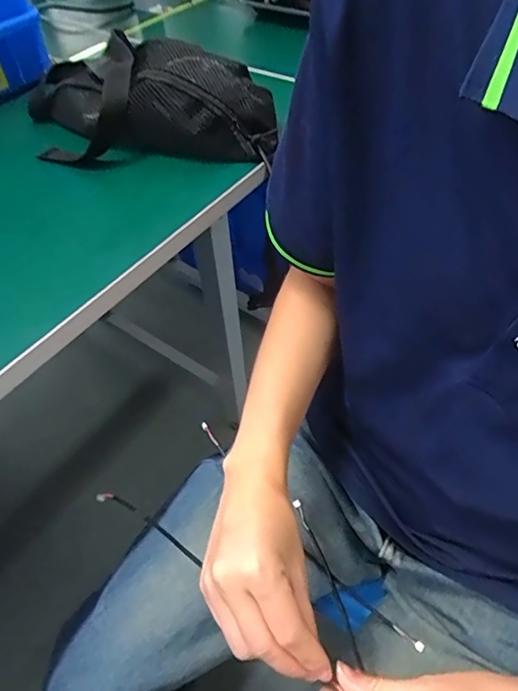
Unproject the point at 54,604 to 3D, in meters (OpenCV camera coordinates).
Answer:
(-0.408, 0.517, 0.938)

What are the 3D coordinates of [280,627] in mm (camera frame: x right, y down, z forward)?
(12, 153, 254)

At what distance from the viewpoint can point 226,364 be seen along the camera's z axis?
114.3 cm

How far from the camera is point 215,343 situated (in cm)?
111.9

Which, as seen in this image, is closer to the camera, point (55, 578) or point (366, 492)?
point (366, 492)

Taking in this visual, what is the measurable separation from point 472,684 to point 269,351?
0.247 m

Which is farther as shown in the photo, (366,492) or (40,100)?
(40,100)

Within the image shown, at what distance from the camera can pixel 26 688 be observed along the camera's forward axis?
84.7cm

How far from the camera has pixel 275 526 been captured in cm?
28.7

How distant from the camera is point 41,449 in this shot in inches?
39.12

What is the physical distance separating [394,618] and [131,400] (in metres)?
0.803

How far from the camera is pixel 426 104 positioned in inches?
9.31

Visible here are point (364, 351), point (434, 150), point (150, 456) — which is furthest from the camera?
point (150, 456)

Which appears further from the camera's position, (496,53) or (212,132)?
(212,132)

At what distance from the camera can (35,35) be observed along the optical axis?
1.963 feet

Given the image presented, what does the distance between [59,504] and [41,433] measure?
163 mm

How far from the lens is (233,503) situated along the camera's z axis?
30.9 centimetres

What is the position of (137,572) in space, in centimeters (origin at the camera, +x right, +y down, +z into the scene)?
(-11.9, 22.2, 46.0)

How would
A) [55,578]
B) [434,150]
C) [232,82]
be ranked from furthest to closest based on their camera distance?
[55,578] → [232,82] → [434,150]

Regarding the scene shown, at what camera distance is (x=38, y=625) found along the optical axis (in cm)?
90.8

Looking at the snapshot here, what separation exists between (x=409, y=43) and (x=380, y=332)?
16.6 cm

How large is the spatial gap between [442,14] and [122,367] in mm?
935

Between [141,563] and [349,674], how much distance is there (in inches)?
10.09
